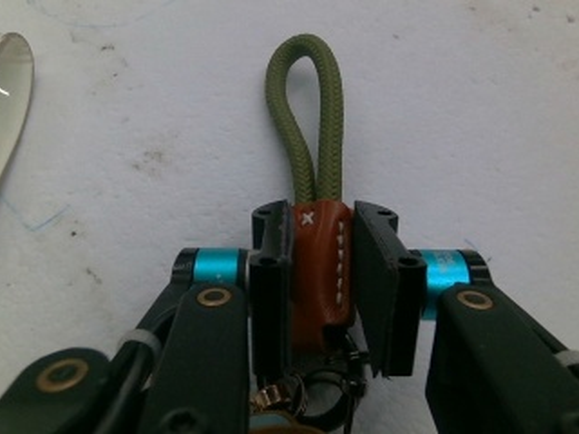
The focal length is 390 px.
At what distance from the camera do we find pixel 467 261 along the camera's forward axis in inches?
3.21

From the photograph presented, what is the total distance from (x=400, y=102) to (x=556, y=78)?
0.06 metres

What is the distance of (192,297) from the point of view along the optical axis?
69mm

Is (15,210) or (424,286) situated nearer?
(424,286)

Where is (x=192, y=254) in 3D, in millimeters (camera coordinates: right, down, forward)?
(-21, 8, 84)

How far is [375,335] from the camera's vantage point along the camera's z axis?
0.262ft

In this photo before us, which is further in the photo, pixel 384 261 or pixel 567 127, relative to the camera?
pixel 567 127

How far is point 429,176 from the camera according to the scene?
0.13 m

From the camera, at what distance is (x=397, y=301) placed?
7.2 cm

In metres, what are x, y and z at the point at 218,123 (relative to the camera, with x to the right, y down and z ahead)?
(-0.025, -0.032, 0.136)

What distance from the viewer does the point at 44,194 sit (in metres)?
0.12

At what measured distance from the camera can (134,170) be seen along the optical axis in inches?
5.03

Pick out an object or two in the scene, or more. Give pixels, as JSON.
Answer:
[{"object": "olive cord keychain", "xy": [306, 136]}]

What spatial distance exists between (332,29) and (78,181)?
110mm

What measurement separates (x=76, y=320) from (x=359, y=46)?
0.14m

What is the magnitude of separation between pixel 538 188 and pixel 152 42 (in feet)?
0.49

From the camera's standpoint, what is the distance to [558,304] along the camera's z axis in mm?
115

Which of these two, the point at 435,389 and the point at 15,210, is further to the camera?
the point at 15,210
